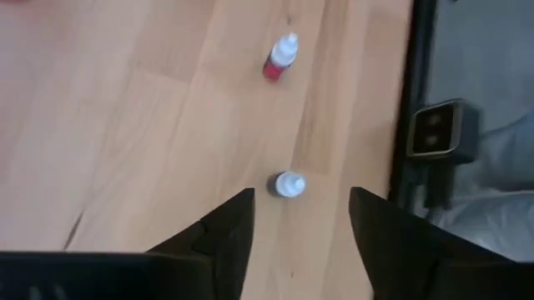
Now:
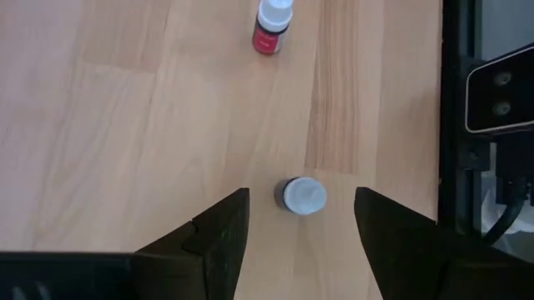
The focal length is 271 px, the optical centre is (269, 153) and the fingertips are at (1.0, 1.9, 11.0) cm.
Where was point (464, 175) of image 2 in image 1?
[405, 185]
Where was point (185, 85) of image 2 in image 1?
[209, 96]
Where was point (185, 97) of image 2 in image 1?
[208, 105]
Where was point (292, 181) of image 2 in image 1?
[282, 174]
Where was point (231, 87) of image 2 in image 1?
[243, 101]
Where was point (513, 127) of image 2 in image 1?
[436, 154]
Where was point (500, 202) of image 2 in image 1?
[425, 206]
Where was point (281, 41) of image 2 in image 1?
[284, 72]
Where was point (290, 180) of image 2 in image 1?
[280, 173]
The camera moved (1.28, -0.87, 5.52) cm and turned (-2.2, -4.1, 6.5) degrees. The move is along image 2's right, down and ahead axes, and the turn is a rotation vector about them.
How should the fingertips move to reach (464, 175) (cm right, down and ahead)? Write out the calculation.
Same point in image 1: (405, 185)
Lens distortion: small
With the camera's turn undone = (405, 185) rotated by (2.2, 4.1, -6.5) degrees = (432, 158)
Parallax in x = 432 − 464 = -32 px
Pixels from centre = 432 − 269 = 163 px
Depth = (focal length × move right − pixels from centre × move ahead) ÷ parallax = (271 × 1.28 − 163 × 5.52) ÷ (-32) = (346.88 − 899.76) ÷ (-32) = -552.88 ÷ (-32) = 17.3 cm
Right of the camera ≈ 12.6 cm
Down from the camera ≈ 1.4 cm
From the fingertips = (right, down, depth) − fingertips = (12.6, 1.4, 17.3) − (1.0, 1.9, 11.0) = (11.6, -0.5, 6.3) cm
Would closing now pinch that exact spot? no
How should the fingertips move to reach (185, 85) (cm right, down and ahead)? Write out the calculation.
Same point in image 1: (209, 96)
Lens distortion: small
With the camera's turn undone = (209, 96) rotated by (2.2, 4.1, -6.5) degrees = (222, 92)
Parallax in x = 222 − 185 = 37 px
Pixels from centre = 222 − 269 = -47 px
Depth = (focal length × move right − pixels from centre × move ahead) ÷ parallax = (271 × 1.28 − (-47) × 5.52) ÷ 37 = (346.88 − (-259.44)) ÷ 37 = 606.32 ÷ 37 = 16.4 cm
Right of the camera = (x − centre x) × depth ÷ focal length = (185 − 269) × 16.4 ÷ 271 = -5.1 cm
Down from the camera = (y − centre y) × depth ÷ focal length = (85 − 153) × 16.4 ÷ 271 = -4.1 cm
From the fingertips = (right, down, depth) − fingertips = (-5.1, -4.1, 16.4) − (1.0, 1.9, 11.0) = (-6.1, -6.0, 5.4) cm
Would closing now pinch that exact spot? no
